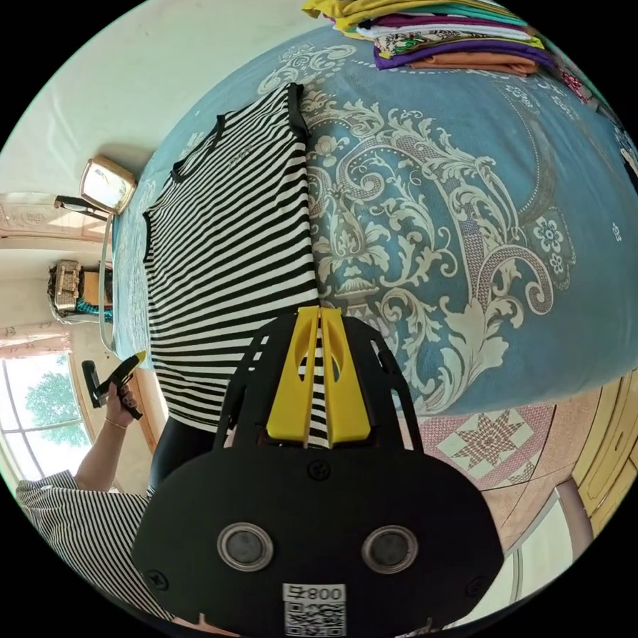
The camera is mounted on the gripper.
(1) Estimate how far point column 454, row 405 lies from point column 465, row 434 in the physical scene.
Solution: Approx. 62.8cm
(2) Out of point column 186, row 216 and point column 307, row 146, which is closer in?
Solution: Point column 307, row 146
(3) What distance separates point column 454, row 405 from the camera?
Solution: Approx. 14.4cm
(4) What's the range from the camera to point column 481, row 286?
Solution: Approx. 12.8cm
(5) farther from camera: point column 465, row 434 than point column 299, row 296?
Solution: Yes
(6) I want to know how far point column 173, row 404 is from the camera.
Solution: Approx. 28.5cm
(7) Point column 307, row 146 from point column 299, row 296, distance?
Solution: Approx. 19.2cm
